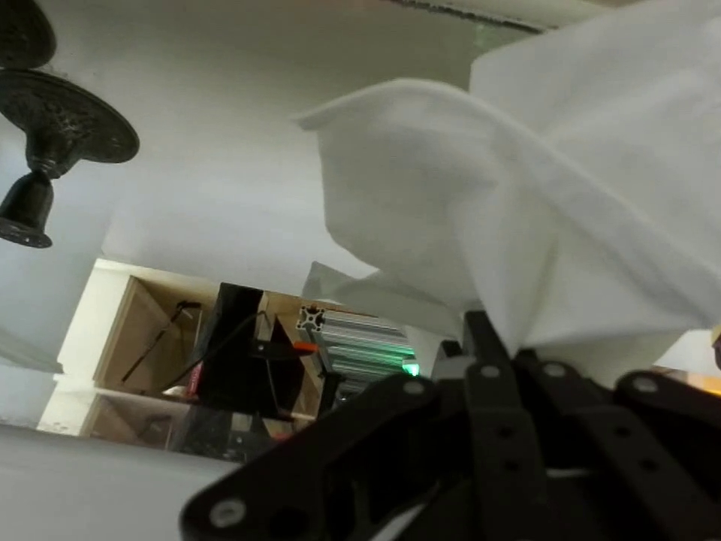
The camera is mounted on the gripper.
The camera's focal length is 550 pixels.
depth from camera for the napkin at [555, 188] approx. 5.4 in
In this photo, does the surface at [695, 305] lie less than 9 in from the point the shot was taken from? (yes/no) yes
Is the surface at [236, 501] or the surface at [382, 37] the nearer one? the surface at [236, 501]
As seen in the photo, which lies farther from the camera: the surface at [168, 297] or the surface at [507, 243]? the surface at [168, 297]
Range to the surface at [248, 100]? approx. 13.0 in
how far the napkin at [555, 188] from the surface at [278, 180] approx. 11.7 in
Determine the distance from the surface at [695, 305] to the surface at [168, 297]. approx. 145.5 in
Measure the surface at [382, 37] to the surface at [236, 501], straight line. approx. 9.0 in
